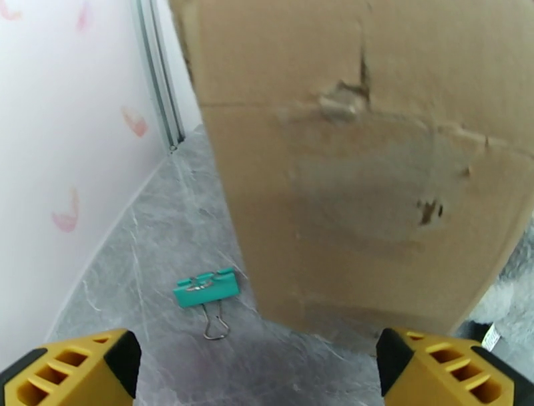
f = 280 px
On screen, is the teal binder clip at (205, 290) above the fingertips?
yes

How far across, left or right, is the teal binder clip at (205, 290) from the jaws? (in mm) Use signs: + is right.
-44

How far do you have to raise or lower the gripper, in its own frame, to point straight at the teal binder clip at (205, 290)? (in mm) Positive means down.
67

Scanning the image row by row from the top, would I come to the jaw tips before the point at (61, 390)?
yes

